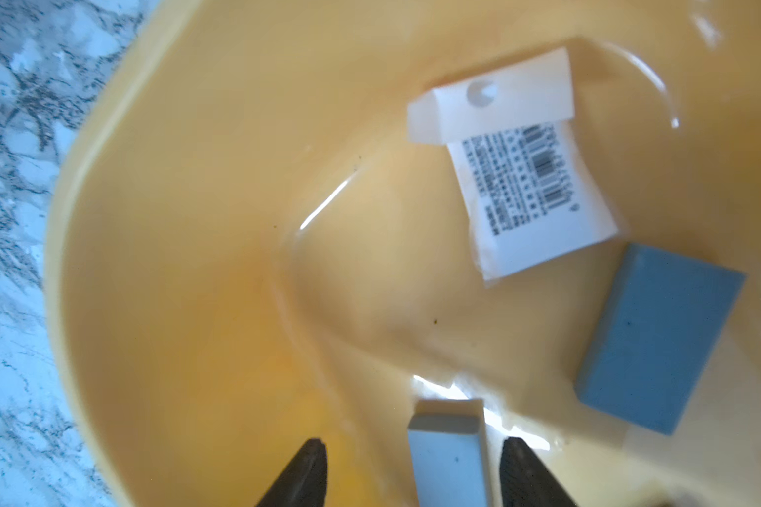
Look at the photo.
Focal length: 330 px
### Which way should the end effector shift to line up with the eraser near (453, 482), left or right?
Right, judging by the image.

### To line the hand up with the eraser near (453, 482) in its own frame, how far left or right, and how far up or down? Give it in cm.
The alignment correction needed for the eraser near (453, 482) in gripper coordinates is 1.5cm to the right and 2.1cm down.

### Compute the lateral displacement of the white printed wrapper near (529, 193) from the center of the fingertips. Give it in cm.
3.2cm to the right, approximately.

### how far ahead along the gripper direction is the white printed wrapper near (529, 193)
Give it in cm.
2.4cm more.

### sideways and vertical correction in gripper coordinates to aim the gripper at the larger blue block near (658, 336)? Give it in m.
The in-plane displacement from the gripper axis to the larger blue block near (658, 336) amounts to 0.064m to the right and 0.036m up.

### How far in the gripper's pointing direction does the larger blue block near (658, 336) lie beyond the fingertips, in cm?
Looks like 0.7cm.

